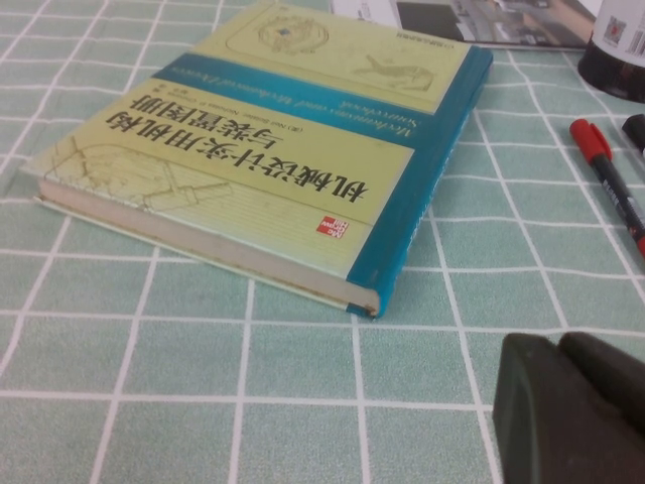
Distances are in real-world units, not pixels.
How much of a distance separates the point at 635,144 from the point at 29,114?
1.283 ft

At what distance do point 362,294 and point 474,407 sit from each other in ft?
0.219

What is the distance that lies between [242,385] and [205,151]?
140 millimetres

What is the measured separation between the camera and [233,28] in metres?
0.453

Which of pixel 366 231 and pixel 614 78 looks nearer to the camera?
pixel 366 231

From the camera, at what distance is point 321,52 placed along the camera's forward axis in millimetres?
434

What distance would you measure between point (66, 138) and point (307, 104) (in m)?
0.141

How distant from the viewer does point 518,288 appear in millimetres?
302

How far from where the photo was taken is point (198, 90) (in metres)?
0.382

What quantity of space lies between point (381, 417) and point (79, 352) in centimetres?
12.9

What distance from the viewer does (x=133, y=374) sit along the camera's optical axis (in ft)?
0.826

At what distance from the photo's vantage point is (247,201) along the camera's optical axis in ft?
1.001

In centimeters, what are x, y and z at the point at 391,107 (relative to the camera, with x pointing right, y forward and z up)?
(4.7, 38.3, 8.9)

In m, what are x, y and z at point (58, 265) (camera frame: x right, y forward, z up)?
(-0.123, 0.295, -0.007)

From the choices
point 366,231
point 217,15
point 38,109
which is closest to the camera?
point 366,231

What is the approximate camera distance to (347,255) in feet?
0.922

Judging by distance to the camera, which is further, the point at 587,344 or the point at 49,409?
the point at 49,409

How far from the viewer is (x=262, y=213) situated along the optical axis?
29.9 cm

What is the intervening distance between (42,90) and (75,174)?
13.8 centimetres

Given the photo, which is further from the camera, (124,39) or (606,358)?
(124,39)

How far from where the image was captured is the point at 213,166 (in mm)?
324

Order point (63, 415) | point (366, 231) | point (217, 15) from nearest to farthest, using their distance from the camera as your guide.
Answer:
point (63, 415)
point (366, 231)
point (217, 15)

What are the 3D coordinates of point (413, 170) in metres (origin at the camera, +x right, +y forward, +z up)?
(0.053, 0.334, 0.043)
